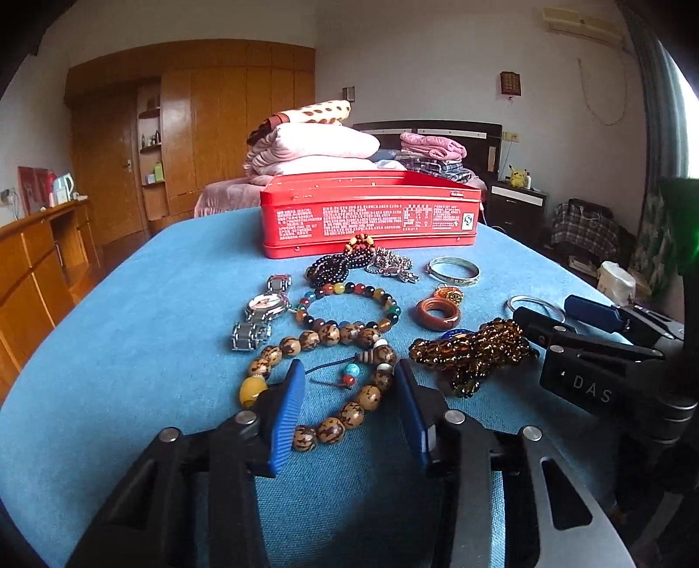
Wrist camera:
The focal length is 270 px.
Measured point to point, the red tin at pixel <369, 214> and the blue worktop at pixel <131, 350> are 23.8 cm apart.
The extra depth of the point at <264, 102> over the blue worktop at pixel <131, 350> is 268.1 cm.
Looking at the red tin at pixel <369, 214> and the point at <154, 230>, the one further back is the point at <154, 230>.
The depth at the point at <535, 302> is 18.0 cm.
The depth at the point at <317, 429> is 9.8 cm.
Relative to the camera, the point at <362, 479> sits at a depth of 8.1 cm.
